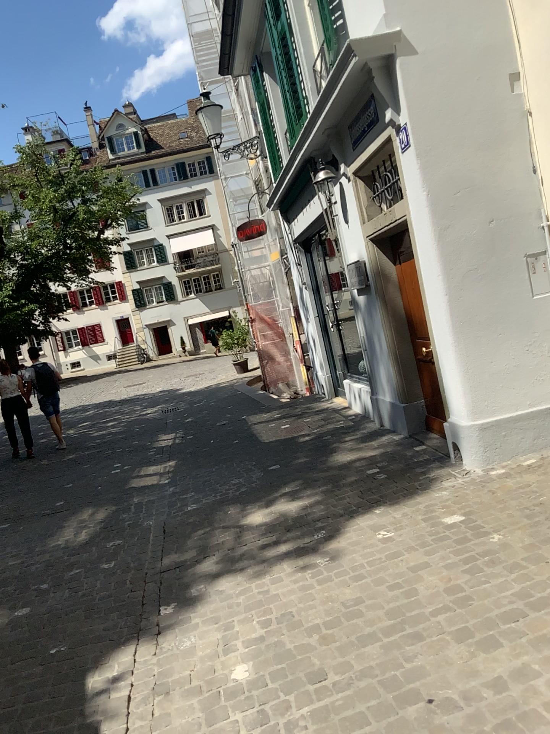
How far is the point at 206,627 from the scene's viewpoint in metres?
3.00

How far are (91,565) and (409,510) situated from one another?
2.24 meters

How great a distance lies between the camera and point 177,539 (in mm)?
4434

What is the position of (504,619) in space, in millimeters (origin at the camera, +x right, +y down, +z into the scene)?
(899, 1002, 2400)

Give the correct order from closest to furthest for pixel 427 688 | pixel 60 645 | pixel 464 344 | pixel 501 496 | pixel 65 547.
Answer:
pixel 427 688, pixel 60 645, pixel 501 496, pixel 464 344, pixel 65 547

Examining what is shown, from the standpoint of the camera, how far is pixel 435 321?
434cm

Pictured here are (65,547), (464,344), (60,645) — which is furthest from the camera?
(65,547)

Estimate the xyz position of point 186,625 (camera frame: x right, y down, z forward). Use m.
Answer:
(-0.46, 1.32, 3.09)

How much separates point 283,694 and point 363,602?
65 cm

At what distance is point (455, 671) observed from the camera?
2.18m

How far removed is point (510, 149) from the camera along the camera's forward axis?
13.7ft

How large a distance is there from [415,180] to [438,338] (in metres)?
1.10

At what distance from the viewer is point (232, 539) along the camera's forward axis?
4164 mm

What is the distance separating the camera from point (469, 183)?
4.19m

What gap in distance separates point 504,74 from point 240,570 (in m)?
3.69

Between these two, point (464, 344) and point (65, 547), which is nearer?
point (464, 344)

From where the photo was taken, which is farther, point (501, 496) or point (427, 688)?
point (501, 496)

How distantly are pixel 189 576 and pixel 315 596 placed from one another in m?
1.01

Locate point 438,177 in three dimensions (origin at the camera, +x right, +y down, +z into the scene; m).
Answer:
(1.11, -1.28, 4.18)

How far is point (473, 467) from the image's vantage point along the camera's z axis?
4.34 metres

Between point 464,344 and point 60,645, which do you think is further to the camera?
point 464,344

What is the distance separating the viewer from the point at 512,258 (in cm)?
425

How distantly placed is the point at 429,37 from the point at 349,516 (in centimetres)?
325
